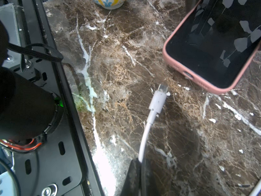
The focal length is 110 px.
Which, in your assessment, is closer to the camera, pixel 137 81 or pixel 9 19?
pixel 137 81

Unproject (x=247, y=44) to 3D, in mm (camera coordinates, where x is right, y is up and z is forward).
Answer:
(114, 48, 100)

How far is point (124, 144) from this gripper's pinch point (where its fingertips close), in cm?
5.0

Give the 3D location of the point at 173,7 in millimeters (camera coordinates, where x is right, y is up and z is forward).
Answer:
(91, 176, 227)

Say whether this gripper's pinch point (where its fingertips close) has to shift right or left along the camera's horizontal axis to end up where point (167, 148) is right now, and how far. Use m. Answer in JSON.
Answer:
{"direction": "right", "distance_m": 0.039}

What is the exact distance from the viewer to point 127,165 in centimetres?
13.3

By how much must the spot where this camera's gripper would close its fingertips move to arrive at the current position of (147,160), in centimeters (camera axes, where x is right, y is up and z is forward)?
(1.4, -1.9, 3.8)

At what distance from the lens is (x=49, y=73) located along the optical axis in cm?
18.3

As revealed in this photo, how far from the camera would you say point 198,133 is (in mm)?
137

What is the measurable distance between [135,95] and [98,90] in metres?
0.057

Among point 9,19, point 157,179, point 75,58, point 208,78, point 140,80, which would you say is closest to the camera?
point 208,78

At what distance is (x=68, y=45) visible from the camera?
8.34 inches

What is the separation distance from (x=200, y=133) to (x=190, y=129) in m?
0.013

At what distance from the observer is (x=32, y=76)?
0.176 metres

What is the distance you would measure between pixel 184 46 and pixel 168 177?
135mm

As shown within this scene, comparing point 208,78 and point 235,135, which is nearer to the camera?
point 208,78

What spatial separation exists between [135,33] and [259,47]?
17.4cm

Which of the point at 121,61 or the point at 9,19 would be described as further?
the point at 9,19

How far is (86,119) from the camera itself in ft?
0.520

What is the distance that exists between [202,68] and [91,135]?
0.482ft

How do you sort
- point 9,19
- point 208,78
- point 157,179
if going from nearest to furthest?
point 208,78 → point 157,179 → point 9,19

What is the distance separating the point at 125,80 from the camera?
175 mm

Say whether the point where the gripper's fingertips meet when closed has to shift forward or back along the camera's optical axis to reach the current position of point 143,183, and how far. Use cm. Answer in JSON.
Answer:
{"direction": "back", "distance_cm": 3.0}

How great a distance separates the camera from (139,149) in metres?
0.137

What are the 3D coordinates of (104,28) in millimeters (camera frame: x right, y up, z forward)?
(-50, 126, 221)

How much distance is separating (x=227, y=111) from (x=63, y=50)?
0.281 m

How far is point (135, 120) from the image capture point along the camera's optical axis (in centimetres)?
15.1
